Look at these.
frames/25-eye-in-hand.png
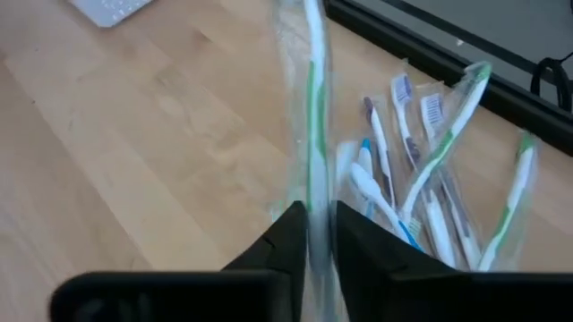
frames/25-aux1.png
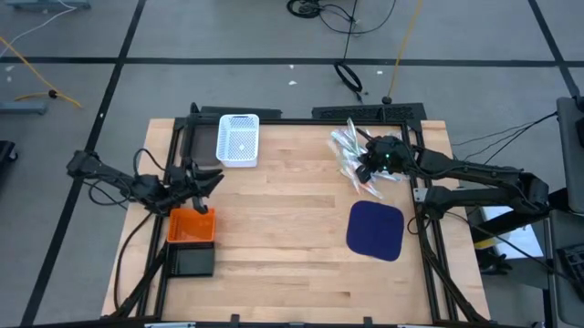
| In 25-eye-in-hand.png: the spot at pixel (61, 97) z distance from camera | 31.0 centimeters |
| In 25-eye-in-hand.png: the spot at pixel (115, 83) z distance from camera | 31.2 centimeters |
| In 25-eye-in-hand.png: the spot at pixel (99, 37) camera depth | 34.8 centimeters |
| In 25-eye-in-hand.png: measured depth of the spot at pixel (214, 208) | 23.9 centimeters |
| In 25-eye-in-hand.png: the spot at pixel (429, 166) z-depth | 21.6 centimeters |
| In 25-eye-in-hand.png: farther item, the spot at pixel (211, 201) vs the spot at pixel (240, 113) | the spot at pixel (240, 113) |
